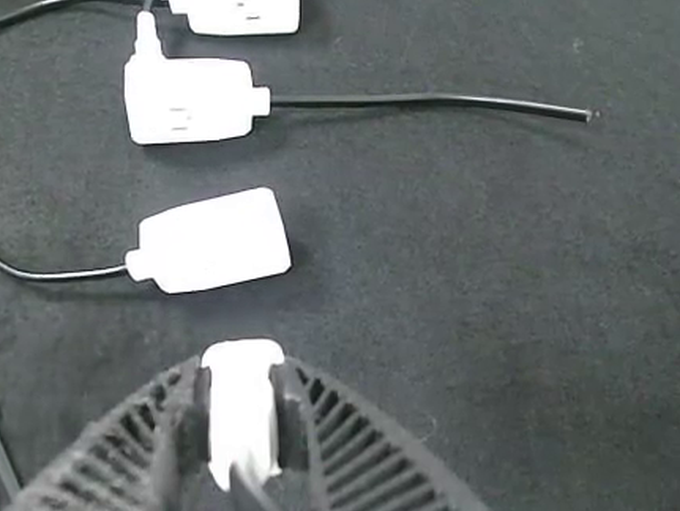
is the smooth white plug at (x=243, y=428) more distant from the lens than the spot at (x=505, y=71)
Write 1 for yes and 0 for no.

0

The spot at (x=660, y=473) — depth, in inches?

Around 8.8 inches

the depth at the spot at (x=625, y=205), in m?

Around 0.266 meters

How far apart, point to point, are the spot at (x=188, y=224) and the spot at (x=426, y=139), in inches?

Around 3.9 inches

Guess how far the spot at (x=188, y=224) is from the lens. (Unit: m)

Around 0.240 meters

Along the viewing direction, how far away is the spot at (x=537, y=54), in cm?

Around 29.8 centimeters

